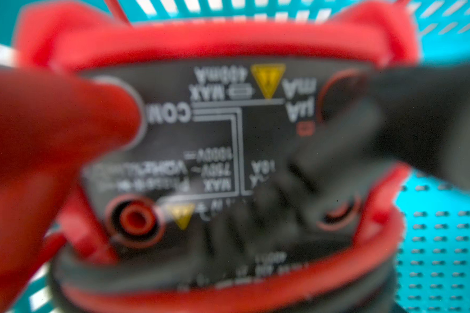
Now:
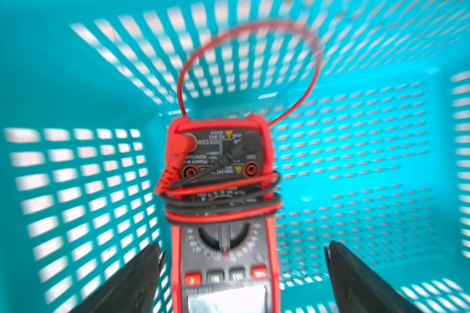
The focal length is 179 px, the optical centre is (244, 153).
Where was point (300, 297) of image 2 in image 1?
out of view
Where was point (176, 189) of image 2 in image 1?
moved
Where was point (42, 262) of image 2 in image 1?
out of view
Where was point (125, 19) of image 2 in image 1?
out of view
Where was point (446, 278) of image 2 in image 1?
out of view
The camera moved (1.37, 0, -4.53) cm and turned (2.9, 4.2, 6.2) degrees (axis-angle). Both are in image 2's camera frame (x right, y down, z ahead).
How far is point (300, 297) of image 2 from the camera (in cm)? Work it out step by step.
Match in image 1: out of view, so can't triangulate
Depth: about 17.3 cm
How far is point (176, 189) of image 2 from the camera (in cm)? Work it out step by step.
Match in image 1: it moved, so can't triangulate
Depth: about 10.9 cm
